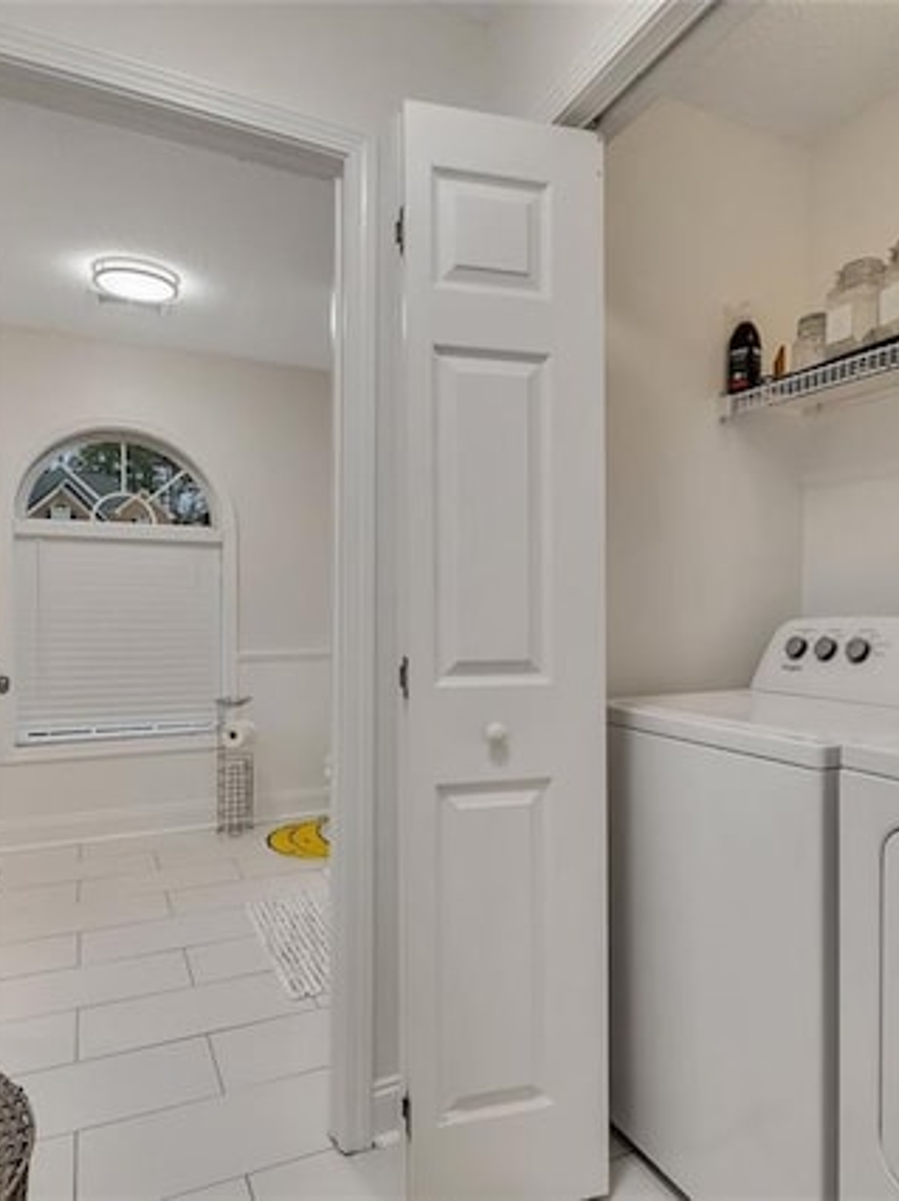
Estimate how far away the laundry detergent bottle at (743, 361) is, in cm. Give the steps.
Edge pixels: (743, 319), (743, 391)
Physical size ≈ 18.6 cm
Size in the image = 391 - 319 = 72 px
Focal length ≈ 800 px
Distance = focal length × physical size / size in the image = 800 × 18.6 / 72 = 206.7 cm
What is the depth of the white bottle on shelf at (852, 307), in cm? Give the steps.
Edge pixels: (861, 257), (845, 354)
Physical size ≈ 22.6 cm
Size in the image = √((861 - 845)² + (354 - 257)²) = 98 px
Distance = focal length × physical size / size in the image = 800 × 22.6 / 98 = 184.5 cm
